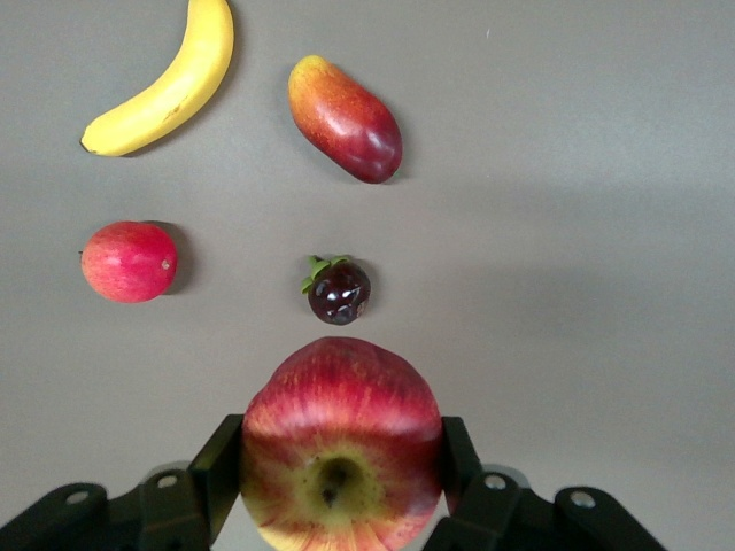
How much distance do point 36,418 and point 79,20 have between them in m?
0.428

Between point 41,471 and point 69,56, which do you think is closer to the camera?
point 69,56

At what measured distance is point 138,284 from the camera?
398 millimetres

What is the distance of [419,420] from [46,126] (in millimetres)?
476

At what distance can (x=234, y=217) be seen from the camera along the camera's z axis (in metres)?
0.440

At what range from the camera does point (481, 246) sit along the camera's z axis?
1.439ft

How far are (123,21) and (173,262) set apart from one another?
221 mm

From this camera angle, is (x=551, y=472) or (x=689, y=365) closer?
(x=689, y=365)

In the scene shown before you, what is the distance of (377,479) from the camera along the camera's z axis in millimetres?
129

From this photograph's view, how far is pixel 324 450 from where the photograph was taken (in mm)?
127

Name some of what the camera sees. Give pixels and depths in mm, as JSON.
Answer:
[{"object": "apple", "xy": [341, 448], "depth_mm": 127}]

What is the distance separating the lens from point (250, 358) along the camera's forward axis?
0.479m

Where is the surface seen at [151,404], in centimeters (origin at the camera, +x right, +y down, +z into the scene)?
(-24.9, 14.0, 49.9)

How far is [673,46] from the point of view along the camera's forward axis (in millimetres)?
387

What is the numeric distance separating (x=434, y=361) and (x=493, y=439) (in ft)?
0.382

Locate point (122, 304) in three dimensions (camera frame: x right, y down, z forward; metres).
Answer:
(-0.264, 0.026, 0.469)

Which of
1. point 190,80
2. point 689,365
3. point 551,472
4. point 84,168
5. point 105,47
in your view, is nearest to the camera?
point 190,80

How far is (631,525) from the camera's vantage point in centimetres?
9.5
